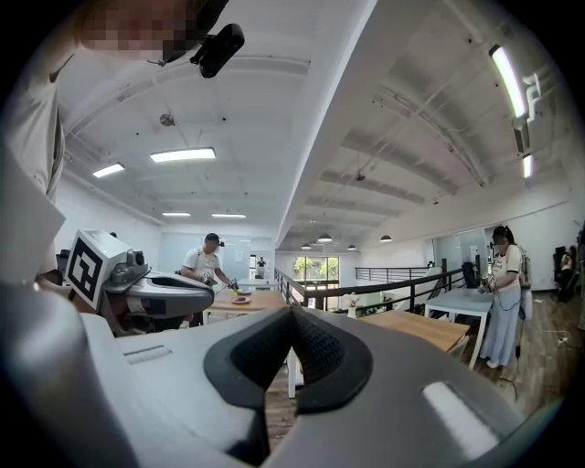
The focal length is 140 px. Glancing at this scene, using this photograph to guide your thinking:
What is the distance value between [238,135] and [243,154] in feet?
1.866

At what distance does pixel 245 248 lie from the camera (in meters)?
5.706

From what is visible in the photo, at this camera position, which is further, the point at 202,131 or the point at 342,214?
the point at 342,214

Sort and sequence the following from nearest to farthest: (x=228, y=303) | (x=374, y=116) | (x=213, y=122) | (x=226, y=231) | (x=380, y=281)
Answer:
(x=228, y=303)
(x=374, y=116)
(x=213, y=122)
(x=226, y=231)
(x=380, y=281)

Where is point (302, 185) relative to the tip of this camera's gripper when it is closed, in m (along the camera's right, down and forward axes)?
(0.114, -0.650, 1.463)

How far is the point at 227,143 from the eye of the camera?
2.546 metres

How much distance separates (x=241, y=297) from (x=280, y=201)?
4.252 metres

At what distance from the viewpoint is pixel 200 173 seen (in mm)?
3483

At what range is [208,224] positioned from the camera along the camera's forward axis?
566.8 centimetres

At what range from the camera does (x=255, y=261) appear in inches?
248.61

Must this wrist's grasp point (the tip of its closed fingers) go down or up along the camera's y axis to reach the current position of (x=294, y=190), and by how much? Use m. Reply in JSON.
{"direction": "up", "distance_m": 0.635}

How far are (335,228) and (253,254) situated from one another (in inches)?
181.81

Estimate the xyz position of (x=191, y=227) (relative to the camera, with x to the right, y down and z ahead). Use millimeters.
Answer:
(-4646, -394, 5499)

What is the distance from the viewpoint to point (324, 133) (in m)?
0.852

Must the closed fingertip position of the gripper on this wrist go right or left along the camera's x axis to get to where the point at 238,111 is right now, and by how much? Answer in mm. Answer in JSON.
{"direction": "left", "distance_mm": 948}

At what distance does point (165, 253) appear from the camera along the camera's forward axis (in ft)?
16.273

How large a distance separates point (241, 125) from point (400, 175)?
4.390 metres

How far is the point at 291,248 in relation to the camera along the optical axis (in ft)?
24.896

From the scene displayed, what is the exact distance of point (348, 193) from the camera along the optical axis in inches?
184.67

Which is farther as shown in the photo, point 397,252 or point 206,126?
point 397,252

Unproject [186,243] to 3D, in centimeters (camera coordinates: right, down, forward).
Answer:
(-471.4, 35.0, 526.4)

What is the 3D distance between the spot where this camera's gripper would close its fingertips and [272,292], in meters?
2.411

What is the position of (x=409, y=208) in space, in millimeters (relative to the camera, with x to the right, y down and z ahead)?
(5477, -1261, 5283)

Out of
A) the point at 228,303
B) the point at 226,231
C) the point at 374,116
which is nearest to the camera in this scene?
the point at 228,303

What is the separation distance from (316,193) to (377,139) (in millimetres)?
2787

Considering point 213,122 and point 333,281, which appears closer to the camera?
point 213,122

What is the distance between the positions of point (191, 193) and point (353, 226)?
25.738ft
